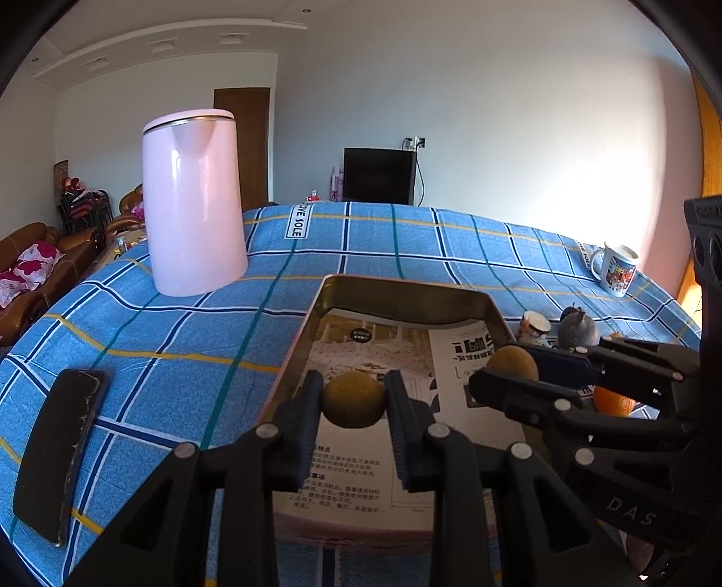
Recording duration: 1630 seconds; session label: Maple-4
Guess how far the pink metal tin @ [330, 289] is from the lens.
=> 9.6 inches
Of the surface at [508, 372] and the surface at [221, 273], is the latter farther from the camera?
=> yes
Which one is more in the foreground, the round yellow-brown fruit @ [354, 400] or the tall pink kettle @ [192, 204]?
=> the round yellow-brown fruit
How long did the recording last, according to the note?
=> The recording lasted 1630 seconds.
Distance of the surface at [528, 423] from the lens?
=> 3.5 inches
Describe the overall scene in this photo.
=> Black gripper jaws hold a small round yellow-brown object above an open rectangular tin on a checked tablecloth. A tall pink container, a phone and a mug are also on the table, and a second gripper reaches in from the right. Behind the table is a living room with a brown sofa, a door and a dark screen.
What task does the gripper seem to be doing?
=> It seems to be moving a small round object into or out of the open tin.
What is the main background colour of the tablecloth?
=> Blue
